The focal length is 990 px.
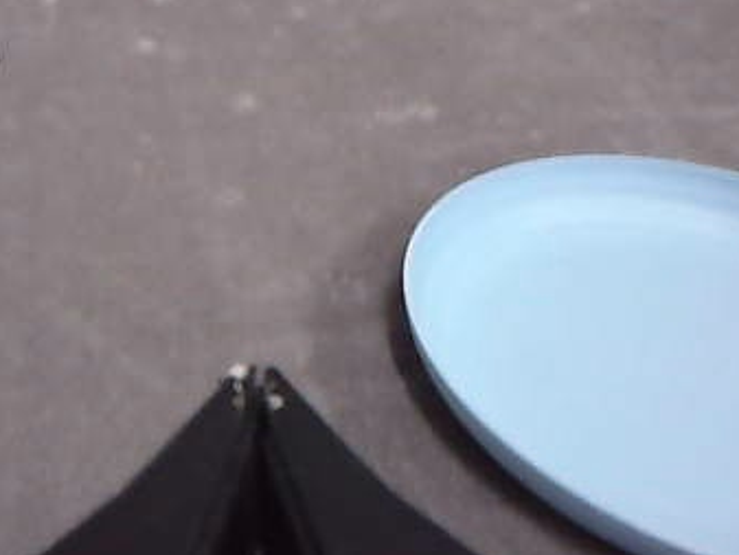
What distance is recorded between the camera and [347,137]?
45.3cm

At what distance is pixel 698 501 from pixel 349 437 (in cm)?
9.8

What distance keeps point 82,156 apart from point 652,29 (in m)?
0.360

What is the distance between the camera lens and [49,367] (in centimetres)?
30.5

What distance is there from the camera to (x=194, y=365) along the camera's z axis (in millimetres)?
315

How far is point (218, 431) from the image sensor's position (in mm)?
110

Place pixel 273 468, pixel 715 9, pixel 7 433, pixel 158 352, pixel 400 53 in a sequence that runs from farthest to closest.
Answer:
1. pixel 715 9
2. pixel 400 53
3. pixel 158 352
4. pixel 7 433
5. pixel 273 468

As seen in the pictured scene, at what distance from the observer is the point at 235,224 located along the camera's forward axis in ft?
1.256

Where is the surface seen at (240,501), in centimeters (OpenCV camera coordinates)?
(-1.4, 2.4, 10.8)

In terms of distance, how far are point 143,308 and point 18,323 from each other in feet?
0.137

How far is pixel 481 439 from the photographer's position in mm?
292

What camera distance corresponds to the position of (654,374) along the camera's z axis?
0.339 metres

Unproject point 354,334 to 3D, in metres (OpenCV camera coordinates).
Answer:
(-0.005, 0.019, 0.339)

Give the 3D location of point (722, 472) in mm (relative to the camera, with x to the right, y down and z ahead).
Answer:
(101, 56, 308)

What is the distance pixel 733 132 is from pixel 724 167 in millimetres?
38

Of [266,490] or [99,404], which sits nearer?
[266,490]

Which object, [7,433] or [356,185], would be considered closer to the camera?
[7,433]

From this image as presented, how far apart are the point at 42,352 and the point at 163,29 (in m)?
0.268

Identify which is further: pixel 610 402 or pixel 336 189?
pixel 336 189

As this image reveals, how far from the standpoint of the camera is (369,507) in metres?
0.095

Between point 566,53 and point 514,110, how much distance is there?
0.085 metres

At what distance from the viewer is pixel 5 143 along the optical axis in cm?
40.9

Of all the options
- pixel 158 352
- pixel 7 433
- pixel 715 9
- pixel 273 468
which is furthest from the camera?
pixel 715 9
